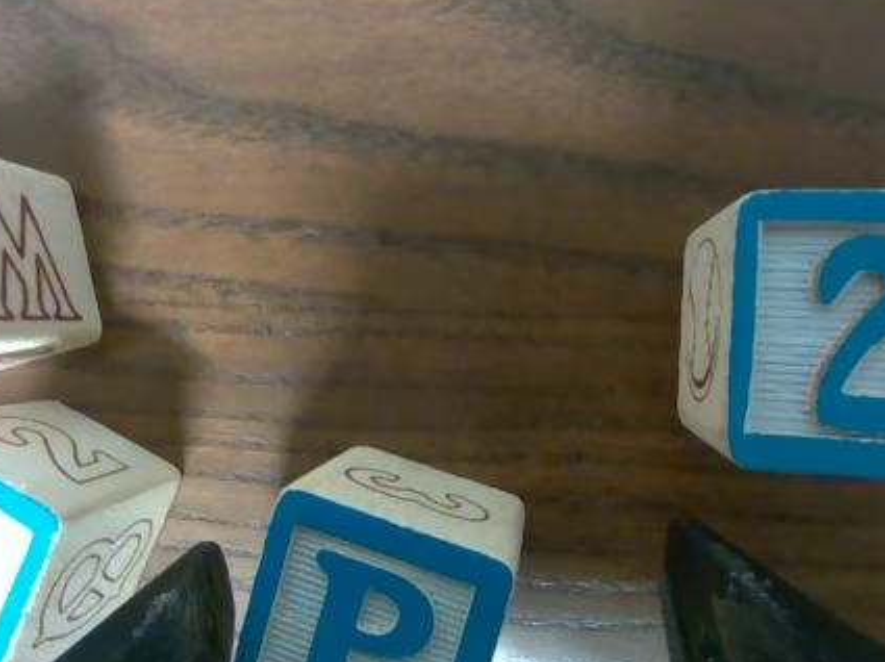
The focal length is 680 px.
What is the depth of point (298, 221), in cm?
11.2
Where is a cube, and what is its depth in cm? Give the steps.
Position in the image: (863, 298)
Edge pixels: (858, 476), (868, 190)
Span in the image = √((868 − 858)² + (476 − 190)²) = 286 px
Actual span ≈ 2.9 cm
Depth = focal length × actual span ÷ span in the image = 680 × 2.9 ÷ 286 = 6.9 cm
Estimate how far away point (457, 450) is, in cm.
10.8
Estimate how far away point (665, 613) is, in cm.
9.6
